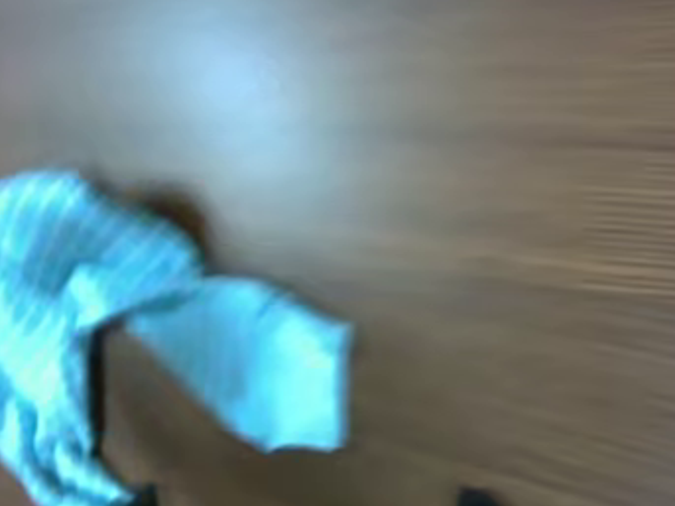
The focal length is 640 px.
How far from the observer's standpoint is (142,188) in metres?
0.328

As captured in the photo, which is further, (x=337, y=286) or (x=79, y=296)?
(x=79, y=296)

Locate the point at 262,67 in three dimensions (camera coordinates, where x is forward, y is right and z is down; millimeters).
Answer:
(289, -34, -83)

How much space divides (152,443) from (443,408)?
17.2 centimetres

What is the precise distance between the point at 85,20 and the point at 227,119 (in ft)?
0.337

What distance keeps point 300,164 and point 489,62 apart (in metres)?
0.091

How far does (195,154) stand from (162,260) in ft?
0.179

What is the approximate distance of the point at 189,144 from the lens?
312 millimetres

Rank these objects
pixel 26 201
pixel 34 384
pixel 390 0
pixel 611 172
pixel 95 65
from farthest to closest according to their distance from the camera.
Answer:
pixel 34 384, pixel 95 65, pixel 26 201, pixel 390 0, pixel 611 172

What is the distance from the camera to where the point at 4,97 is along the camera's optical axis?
0.365 m

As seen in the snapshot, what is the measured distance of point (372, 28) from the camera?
0.265m

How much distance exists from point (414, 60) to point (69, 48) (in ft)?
0.634

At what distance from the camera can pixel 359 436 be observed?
0.952 feet

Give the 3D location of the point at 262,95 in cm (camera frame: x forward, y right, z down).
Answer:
(29.1, -3.4, -7.1)

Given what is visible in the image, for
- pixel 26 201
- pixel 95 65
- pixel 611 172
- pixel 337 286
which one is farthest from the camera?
pixel 95 65

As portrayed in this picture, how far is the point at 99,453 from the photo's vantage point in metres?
0.367

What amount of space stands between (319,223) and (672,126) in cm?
14.2

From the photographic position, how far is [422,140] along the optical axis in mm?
262

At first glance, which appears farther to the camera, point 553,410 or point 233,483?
point 233,483

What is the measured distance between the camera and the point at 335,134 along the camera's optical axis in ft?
0.912

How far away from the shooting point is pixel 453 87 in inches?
9.98

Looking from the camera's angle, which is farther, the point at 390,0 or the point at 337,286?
the point at 337,286

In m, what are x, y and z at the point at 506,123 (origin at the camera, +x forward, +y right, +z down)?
(0.246, 0.064, -0.049)
